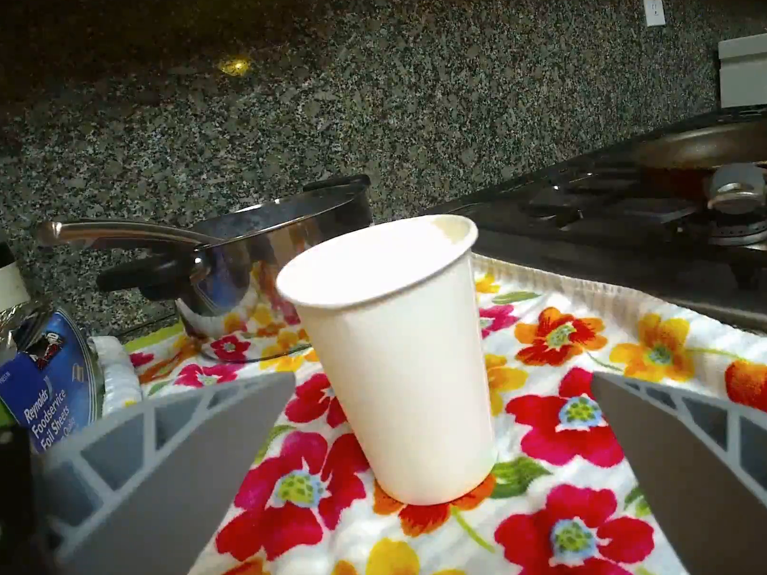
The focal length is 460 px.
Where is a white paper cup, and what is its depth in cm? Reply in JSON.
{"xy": [384, 296], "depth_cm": 14.8}
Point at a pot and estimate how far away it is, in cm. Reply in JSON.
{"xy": [219, 267], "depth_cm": 33.2}
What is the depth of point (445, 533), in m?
0.174
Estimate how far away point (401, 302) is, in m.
0.151
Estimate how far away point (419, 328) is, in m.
0.156
